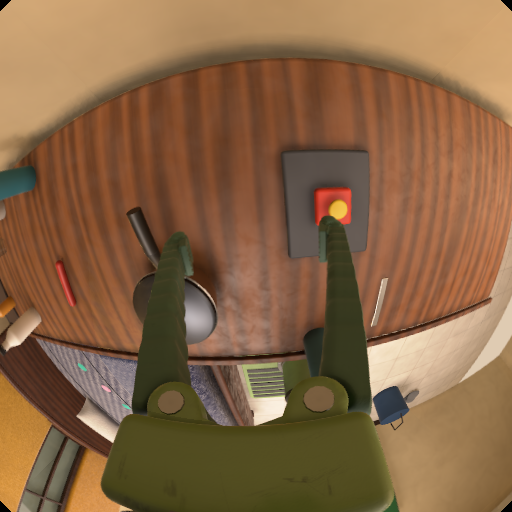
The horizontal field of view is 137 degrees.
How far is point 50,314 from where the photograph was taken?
17.49 inches

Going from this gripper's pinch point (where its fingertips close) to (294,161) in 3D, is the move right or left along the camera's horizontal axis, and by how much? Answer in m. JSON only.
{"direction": "right", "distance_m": 0.057}

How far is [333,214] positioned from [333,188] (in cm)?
3.9

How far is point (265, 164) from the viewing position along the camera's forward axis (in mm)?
297

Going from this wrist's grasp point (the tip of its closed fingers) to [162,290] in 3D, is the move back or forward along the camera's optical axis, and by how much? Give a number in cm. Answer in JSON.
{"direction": "back", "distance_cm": 10.8}

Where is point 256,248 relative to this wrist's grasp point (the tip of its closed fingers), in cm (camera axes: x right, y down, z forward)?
(0.3, 0.6, 11.9)

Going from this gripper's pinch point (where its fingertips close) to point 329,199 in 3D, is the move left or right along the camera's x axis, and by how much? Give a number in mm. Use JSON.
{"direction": "right", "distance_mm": 106}

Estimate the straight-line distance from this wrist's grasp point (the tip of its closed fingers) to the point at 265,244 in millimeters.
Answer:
117

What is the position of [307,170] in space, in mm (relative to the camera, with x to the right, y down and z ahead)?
(74, -122, 283)

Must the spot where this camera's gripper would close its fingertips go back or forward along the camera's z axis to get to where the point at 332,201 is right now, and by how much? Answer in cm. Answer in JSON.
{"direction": "forward", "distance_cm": 3.8}

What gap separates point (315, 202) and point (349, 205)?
5.2 cm

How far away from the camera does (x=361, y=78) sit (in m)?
0.229

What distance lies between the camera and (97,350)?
0.470 meters

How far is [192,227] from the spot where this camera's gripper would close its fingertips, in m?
0.148

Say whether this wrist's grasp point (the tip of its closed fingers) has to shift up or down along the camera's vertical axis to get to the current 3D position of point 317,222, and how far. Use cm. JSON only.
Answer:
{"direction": "up", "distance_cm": 3.1}

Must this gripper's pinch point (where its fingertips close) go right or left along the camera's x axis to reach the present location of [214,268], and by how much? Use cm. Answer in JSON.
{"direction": "left", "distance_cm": 7.0}

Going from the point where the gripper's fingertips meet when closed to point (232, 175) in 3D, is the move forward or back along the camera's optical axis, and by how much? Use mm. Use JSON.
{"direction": "forward", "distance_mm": 71}

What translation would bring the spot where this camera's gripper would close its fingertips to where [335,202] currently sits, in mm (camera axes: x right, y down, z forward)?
(109, -54, 35)

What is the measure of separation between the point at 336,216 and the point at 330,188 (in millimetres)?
42

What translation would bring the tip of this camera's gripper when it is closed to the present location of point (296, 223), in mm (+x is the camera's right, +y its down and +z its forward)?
(63, -31, 83)
